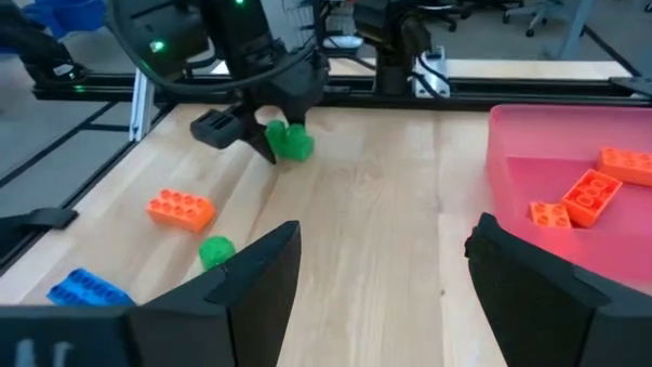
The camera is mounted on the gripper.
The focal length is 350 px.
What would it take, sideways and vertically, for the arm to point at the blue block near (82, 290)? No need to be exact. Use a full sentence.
Relative to where the gripper currently aims, the blue block near (82, 290) lies 0.23 m left and 0.14 m down.
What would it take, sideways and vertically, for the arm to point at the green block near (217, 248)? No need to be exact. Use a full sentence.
Relative to where the gripper currently aims, the green block near (217, 248) lies 0.12 m left and 0.11 m down.
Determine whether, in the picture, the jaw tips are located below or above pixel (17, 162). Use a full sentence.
In the picture, the jaw tips are below pixel (17, 162).
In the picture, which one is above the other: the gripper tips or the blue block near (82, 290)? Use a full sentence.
In the picture, the gripper tips are above the blue block near (82, 290).
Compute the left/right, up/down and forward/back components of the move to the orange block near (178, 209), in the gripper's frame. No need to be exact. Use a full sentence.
Measured from the fingertips in the tool frame, the orange block near (178, 209) lies 0.18 m left, 0.10 m down and 0.23 m forward.
